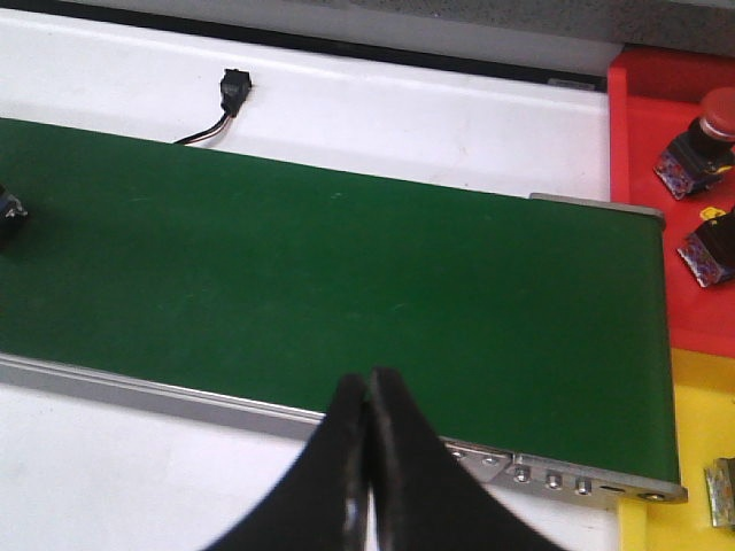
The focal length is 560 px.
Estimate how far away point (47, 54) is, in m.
0.501
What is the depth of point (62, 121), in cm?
46.1
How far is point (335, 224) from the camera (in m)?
0.327
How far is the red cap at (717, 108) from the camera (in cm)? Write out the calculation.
Real span: about 2.9 cm
Opposite edges: (717, 88), (717, 131)
Apparent span = 131 - 88 = 43 px
Depth = focal length * real span / apparent span = 560 * 2.9 / 43 = 37.8 cm
